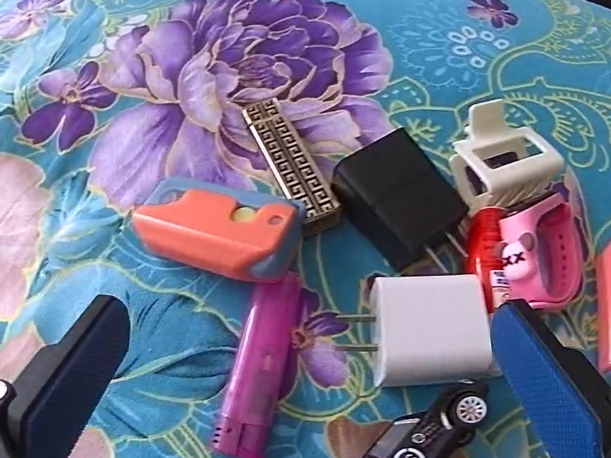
Question: If you swept your eyes down from the top edge of the picture, which of the black charger or the purple lighter would you come to first?
Answer: the black charger

Question: If the camera image is displayed rotated a half-turn, which side, right or left, would the black charger be on relative to the purple lighter?
Answer: left

Question: If this photo were flipped top-to-bottom, which side of the black charger would the purple lighter be on: left or right?
Answer: left

Question: Plotting raw top-origin pixel (x, y) centers on a standard y-up chart, which point sits nearer the chart's top, the purple lighter or the black charger?
Answer: the purple lighter

